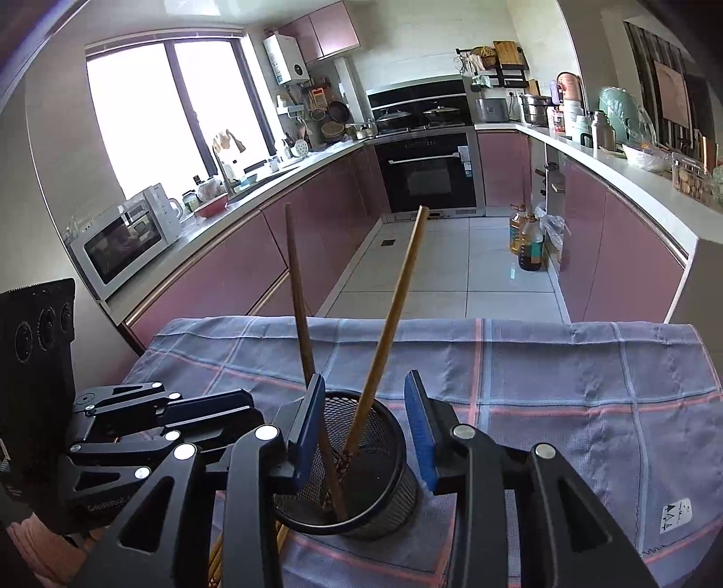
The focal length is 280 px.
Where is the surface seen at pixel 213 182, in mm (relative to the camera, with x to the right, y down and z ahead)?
(-827, -721, 1255)

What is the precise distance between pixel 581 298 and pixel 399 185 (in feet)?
5.67

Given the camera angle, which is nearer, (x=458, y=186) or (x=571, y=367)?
(x=571, y=367)

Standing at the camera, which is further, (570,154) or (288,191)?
(288,191)

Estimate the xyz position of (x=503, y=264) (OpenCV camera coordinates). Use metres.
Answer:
(0.860, -0.299, 1.529)

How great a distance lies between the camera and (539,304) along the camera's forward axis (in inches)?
47.74

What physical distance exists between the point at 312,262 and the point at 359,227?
68.5cm

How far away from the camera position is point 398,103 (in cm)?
187.4

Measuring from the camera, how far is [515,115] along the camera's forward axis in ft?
5.01

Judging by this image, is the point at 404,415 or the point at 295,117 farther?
the point at 295,117

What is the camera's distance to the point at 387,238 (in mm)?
2177

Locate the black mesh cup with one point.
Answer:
(362, 474)

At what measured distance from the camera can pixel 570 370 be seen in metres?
0.21

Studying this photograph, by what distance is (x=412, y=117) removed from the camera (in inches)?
73.62

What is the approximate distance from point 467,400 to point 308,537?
0.591ft

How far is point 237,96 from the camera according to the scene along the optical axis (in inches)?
59.90

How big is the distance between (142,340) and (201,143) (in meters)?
1.44

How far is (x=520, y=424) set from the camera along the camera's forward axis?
191 millimetres
